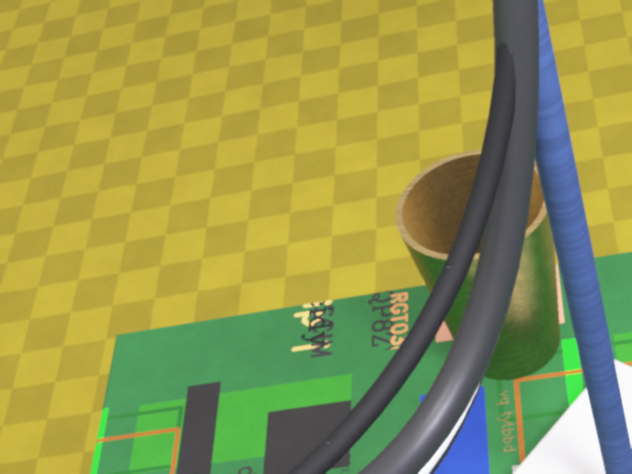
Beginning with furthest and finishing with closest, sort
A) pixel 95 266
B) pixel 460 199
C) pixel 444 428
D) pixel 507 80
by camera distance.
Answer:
pixel 95 266 → pixel 460 199 → pixel 444 428 → pixel 507 80

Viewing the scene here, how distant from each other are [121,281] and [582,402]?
1.256m

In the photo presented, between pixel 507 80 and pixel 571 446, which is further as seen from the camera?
pixel 571 446

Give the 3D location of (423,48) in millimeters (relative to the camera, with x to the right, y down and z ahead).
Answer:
(154, -271, 1978)

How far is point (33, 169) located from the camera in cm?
203.2

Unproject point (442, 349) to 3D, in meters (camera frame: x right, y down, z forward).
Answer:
(0.061, 0.054, 0.664)

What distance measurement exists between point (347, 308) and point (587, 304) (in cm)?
24.4

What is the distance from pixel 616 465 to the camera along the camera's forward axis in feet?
1.746

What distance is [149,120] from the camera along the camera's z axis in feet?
6.685

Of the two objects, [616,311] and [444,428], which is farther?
[616,311]

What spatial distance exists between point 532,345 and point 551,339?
0.014 metres

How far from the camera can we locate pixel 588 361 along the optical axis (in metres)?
0.491

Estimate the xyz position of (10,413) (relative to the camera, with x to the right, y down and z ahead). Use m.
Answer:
(-0.375, 0.216, 1.686)

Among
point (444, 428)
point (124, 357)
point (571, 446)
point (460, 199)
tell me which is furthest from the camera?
point (124, 357)

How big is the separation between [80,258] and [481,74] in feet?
1.981

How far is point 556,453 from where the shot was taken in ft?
1.921

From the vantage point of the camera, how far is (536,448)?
59.0 cm

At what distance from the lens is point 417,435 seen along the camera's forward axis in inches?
16.72

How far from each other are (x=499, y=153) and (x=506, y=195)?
0.016 m

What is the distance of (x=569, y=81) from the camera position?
183.8 centimetres

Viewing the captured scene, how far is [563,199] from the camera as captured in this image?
0.436 meters

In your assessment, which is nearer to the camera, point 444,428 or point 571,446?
point 444,428

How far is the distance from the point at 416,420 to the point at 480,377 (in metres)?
0.024
